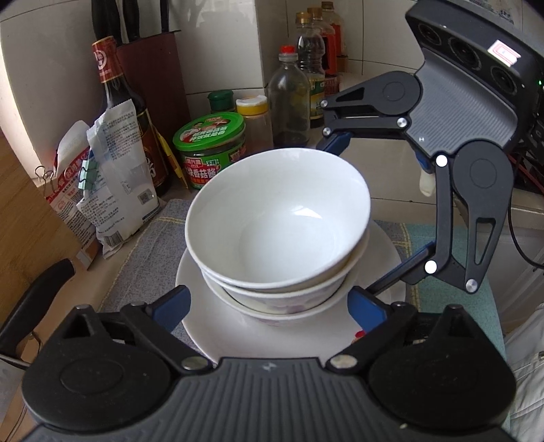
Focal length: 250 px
What's the depth to the dark sauce bottle at <115, 88> in mm? -> 238 mm
From where this photo was taken, how far away is the white plate at <217, 336> in mm? -> 170 mm
Could you estimate how far the grey-blue cloth at <149, 245> is from the camera in mm? -> 278 mm
Give the depth of the green-lidded jar at <211, 149> relative to the camera. In mm, please. -> 303 mm
Depth reading at the point at <284, 53> in mm? -> 314 mm
Check whether the distance from the camera to the point at <79, 197> is below 500 mm. Yes or no? -> yes
Where along the depth axis is the point at <215, 83>, counting from the camera in mm? -> 372 mm
Depth reading at the point at <340, 325> in mm? -> 180 mm
